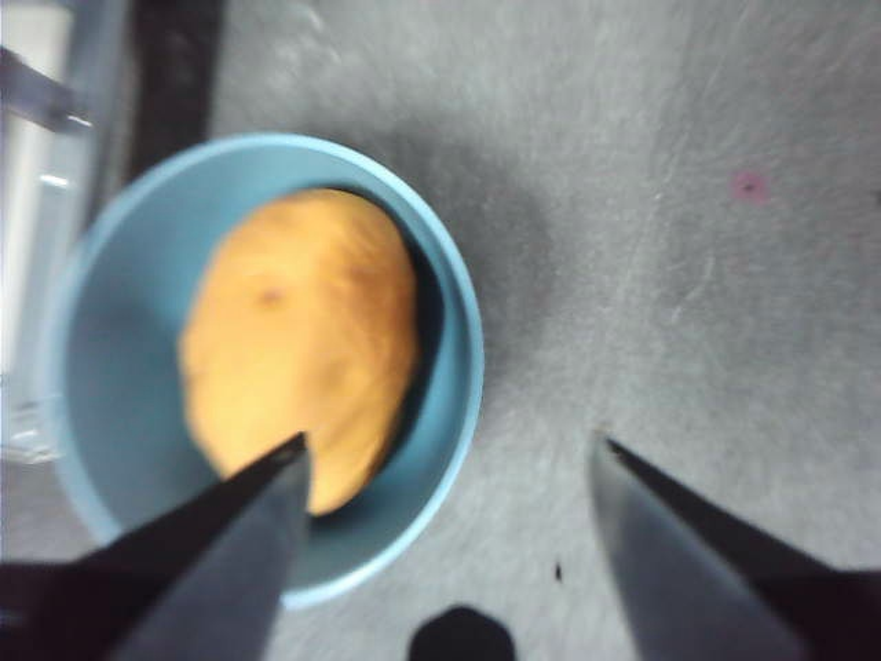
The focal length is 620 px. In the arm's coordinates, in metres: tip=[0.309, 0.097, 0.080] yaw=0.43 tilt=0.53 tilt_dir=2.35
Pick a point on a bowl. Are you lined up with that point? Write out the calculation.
Bowl: pixel (468, 346)
Where the gripper would land: (468, 441)
Gap right in the picture ~ -0.001 m
Gap up in the picture ~ 0.025 m
Picture right, in the arm's axes = (cos(yaw), sin(yaw)) = (cos(0.43), sin(0.43)) = (0.909, 0.417)
Picture up, in the arm's axes = (-sin(yaw), cos(yaw)) = (-0.417, 0.909)
Move = gap right * picture right + gap up * picture up = -0.001 * (0.909, 0.417) + 0.025 * (-0.417, 0.909) = (-0.011, 0.022) m
Goal = tip + move = (0.309, 0.097) + (-0.011, 0.022) = (0.298, 0.119) m
Distance to move = sqrt((-0.011)**2 + 0.022**2) = 0.025 m
Lined up (within 0.02 m)? 0.025 >= 0.02, so no
